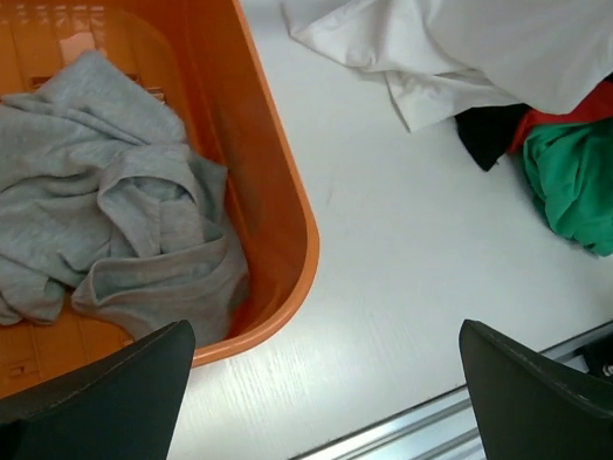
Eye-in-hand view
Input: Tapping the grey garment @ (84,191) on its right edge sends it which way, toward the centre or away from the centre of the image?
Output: away from the centre
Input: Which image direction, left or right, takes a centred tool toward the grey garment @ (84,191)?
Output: left
